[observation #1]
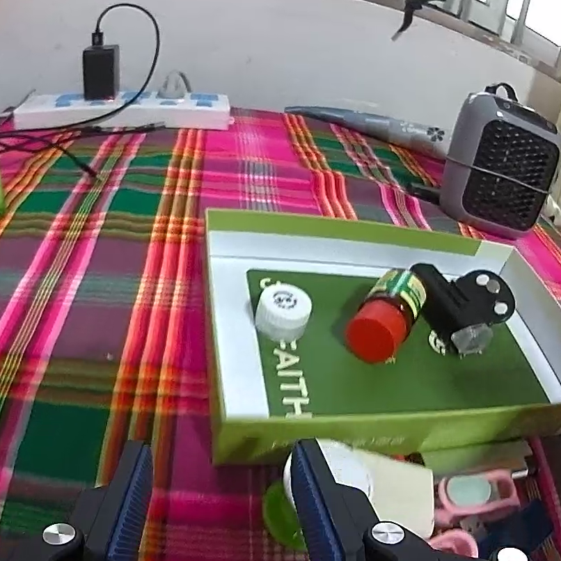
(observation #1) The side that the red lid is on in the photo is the right.
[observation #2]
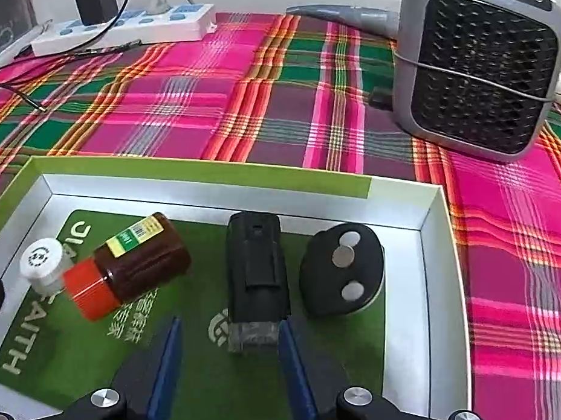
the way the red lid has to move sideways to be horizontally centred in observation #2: right.
